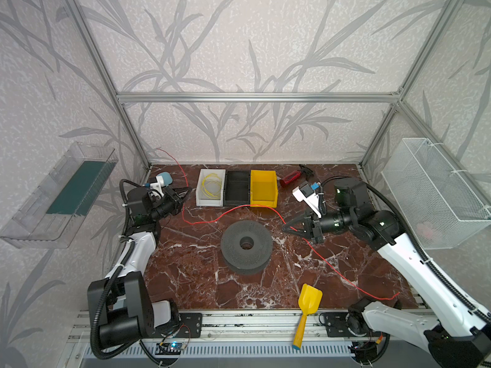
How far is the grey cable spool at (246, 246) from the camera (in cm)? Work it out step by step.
Actual size ≈ 21.0 cm
Edges: (227, 227), (266, 266)
Size in the image = sqrt((266 - 227)^2 + (266 - 227)^2) = 55 px
Focal length ≈ 230 px
Distance from the camera = focal length * actual size / size in the image = 230 * 21.0 / 55 = 87.8 cm
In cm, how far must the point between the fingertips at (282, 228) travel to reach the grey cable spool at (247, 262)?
27.5
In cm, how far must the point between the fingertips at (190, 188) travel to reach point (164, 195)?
10.3
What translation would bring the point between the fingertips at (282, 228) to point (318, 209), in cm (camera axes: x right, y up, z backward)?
7.9, 5.9, 5.8
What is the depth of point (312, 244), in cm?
94.7
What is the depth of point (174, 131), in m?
1.126
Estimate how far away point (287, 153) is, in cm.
124.0
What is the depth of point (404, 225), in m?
0.482
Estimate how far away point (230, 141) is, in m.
1.174
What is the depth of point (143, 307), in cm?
42.7
